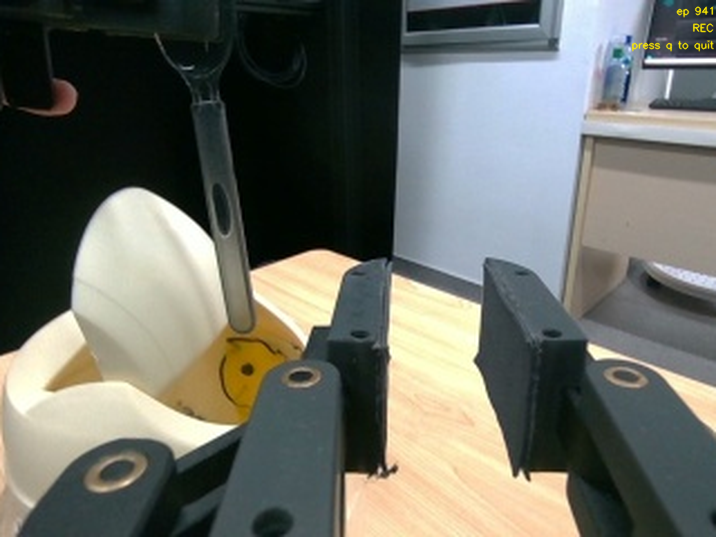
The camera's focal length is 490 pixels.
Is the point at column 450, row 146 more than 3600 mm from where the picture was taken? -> No.
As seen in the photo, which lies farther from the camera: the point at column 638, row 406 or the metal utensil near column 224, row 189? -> The metal utensil near column 224, row 189.
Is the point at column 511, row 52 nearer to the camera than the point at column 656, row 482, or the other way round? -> The point at column 656, row 482.
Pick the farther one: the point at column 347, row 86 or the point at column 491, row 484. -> The point at column 347, row 86.
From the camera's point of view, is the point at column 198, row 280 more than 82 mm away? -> Yes.
